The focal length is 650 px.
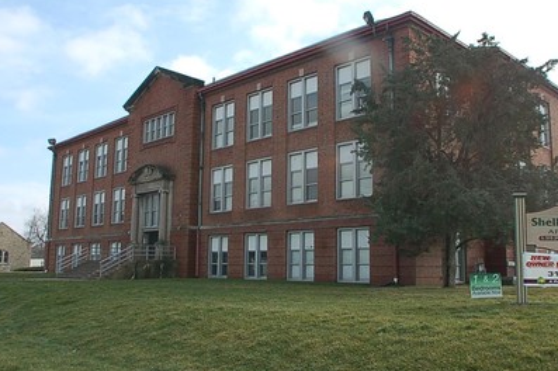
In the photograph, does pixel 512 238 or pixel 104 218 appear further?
pixel 104 218

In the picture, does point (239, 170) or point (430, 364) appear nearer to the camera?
point (430, 364)

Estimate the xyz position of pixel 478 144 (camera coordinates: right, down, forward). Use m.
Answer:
(6.00, -1.25, 19.30)

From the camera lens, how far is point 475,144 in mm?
19362

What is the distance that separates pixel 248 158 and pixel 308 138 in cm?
459

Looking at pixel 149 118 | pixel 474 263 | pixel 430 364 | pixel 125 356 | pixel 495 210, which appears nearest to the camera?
pixel 430 364

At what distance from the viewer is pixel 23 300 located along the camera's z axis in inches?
808

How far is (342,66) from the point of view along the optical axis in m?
27.5

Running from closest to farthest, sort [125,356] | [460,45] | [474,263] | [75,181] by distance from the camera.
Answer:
[125,356] < [460,45] < [474,263] < [75,181]

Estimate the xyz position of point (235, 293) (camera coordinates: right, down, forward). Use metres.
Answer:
(-1.24, 3.07, 18.65)

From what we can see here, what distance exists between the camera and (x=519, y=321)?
944cm

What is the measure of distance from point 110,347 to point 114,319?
232 cm

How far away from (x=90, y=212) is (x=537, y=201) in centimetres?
3707

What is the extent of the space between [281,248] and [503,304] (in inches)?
726

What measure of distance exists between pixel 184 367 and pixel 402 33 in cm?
1815

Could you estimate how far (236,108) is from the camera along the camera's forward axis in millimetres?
33444

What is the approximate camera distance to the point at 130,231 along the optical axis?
41.4 metres

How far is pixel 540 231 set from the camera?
11.5m

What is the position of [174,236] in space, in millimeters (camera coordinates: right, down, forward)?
(-5715, 2813, 35956)

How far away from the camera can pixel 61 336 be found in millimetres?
14008

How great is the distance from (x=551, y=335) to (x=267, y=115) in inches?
954

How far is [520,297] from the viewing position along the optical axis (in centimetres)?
1137
